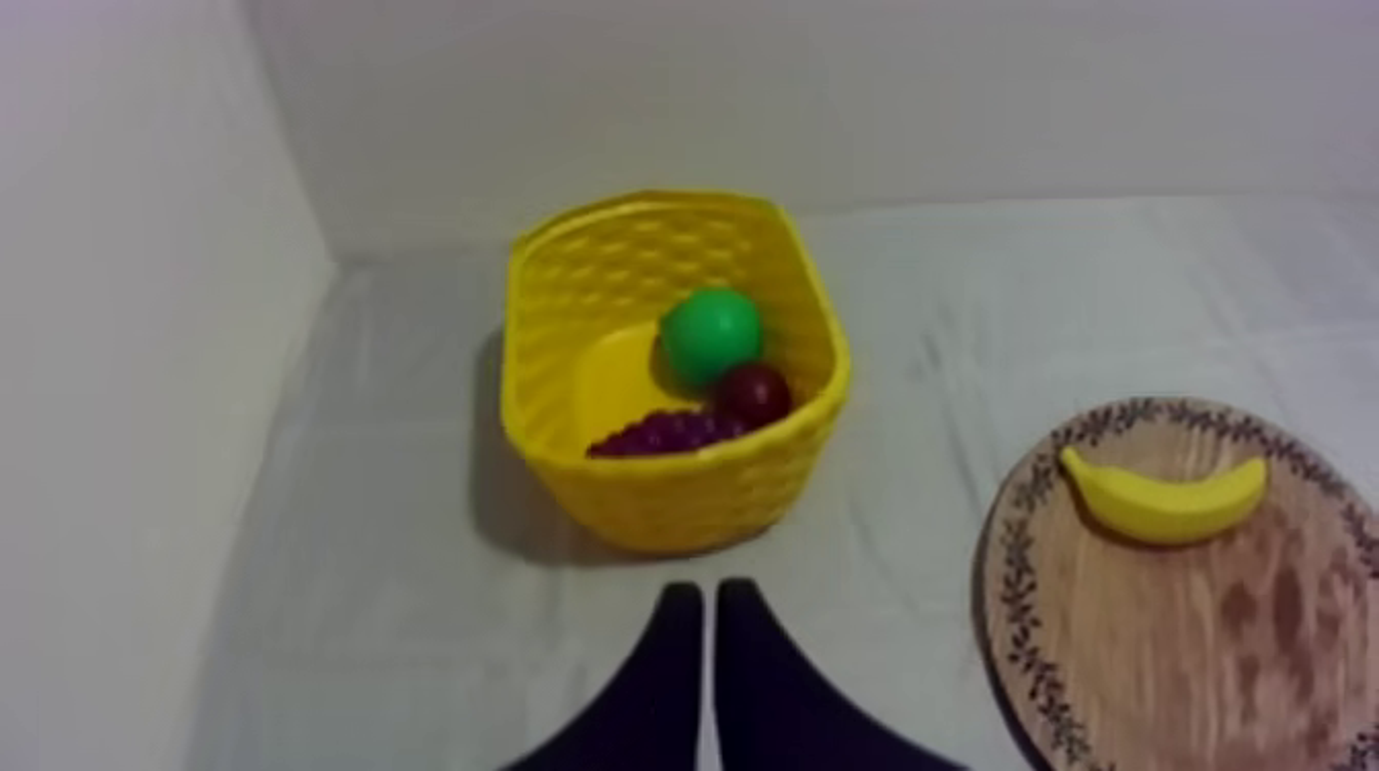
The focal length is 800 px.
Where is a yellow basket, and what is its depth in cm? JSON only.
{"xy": [678, 482], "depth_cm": 38.3}
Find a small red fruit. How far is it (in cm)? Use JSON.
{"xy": [754, 392], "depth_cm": 49.9}
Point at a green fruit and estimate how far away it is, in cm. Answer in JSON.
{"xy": [711, 333], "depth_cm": 52.0}
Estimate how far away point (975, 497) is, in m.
0.460
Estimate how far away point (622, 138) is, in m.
0.642
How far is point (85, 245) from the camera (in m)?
0.362
